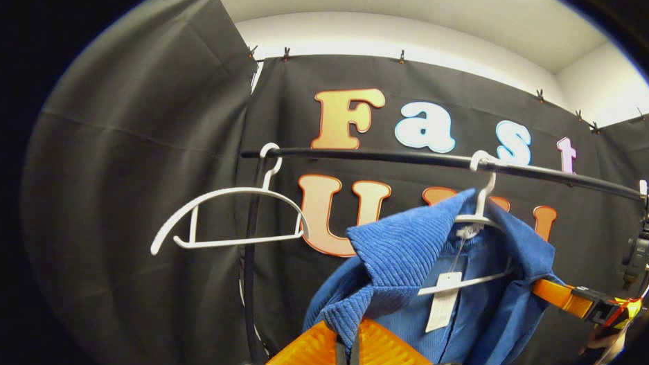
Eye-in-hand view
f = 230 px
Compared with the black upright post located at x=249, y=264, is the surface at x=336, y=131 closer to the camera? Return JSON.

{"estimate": false}

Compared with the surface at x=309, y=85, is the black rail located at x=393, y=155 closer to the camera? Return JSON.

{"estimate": true}

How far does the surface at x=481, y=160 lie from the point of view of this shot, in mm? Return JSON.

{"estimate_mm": 224}

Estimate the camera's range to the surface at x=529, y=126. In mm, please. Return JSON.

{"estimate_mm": 632}

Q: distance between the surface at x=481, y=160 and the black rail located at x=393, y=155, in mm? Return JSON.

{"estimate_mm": 117}

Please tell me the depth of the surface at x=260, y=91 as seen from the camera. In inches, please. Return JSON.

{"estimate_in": 34.1}

